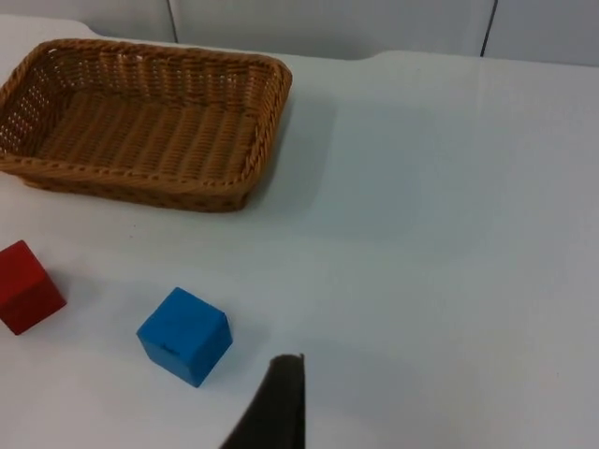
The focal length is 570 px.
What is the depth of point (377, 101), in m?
0.662
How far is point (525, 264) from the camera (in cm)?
52.1
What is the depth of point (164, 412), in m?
0.447
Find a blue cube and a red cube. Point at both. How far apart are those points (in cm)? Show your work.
Blue cube: pixel (185, 336), depth ≈ 43.2 cm
Red cube: pixel (26, 286), depth ≈ 46.3 cm
Difference across the image ≈ 13.8 cm
Depth difference = 46.3 - 43.2 = 3.1 cm
Distance = sqrt(difference across the image^2 + depth difference^2) = sqrt(13.8^2 + 3.1^2) = 14.1 cm
